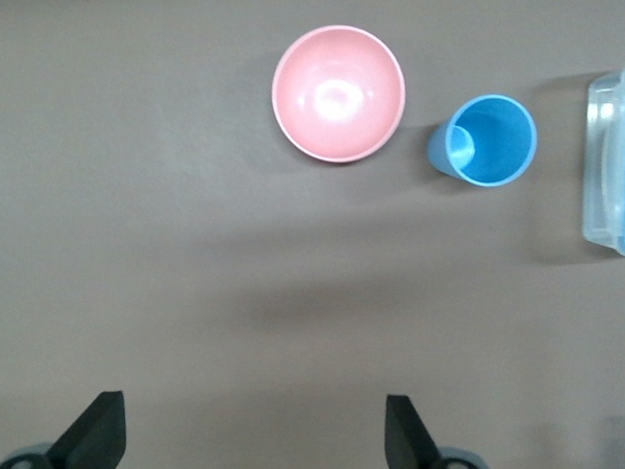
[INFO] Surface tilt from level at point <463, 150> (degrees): 11
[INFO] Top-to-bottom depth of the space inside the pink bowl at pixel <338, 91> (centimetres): 4.0
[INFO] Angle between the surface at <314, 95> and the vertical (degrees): 75
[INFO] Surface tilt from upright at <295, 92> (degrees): 55
